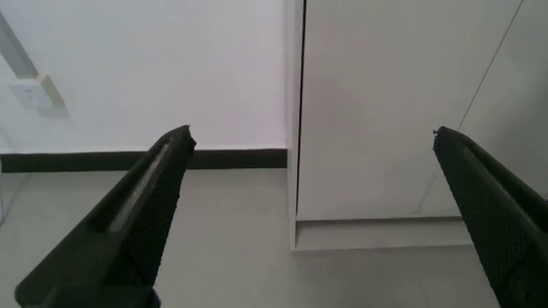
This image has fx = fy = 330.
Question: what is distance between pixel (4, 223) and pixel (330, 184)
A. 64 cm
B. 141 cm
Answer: A

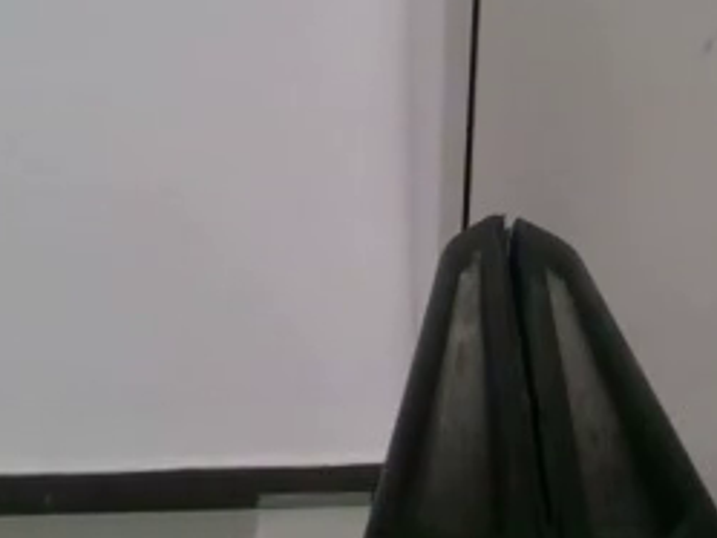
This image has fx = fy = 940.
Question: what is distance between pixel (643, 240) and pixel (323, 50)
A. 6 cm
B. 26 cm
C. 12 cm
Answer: B

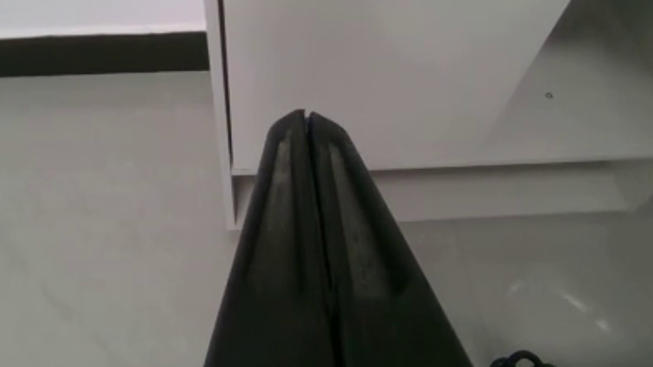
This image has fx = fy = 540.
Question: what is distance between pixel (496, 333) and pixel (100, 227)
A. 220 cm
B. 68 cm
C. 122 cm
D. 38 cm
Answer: D

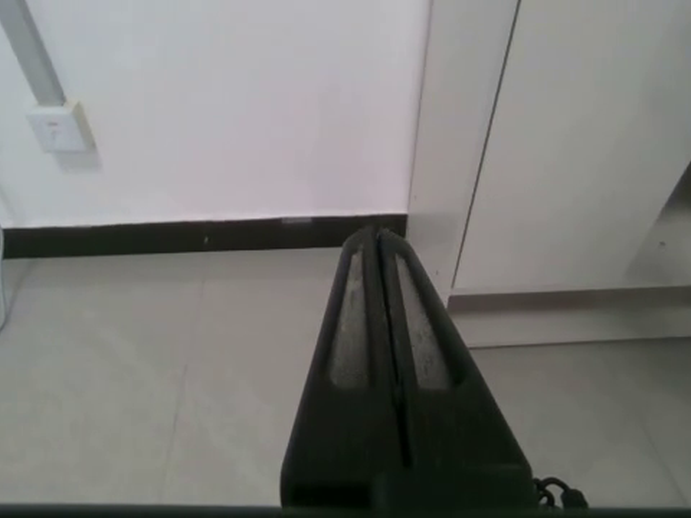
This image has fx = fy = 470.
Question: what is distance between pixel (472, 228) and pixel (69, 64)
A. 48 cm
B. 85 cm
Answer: A

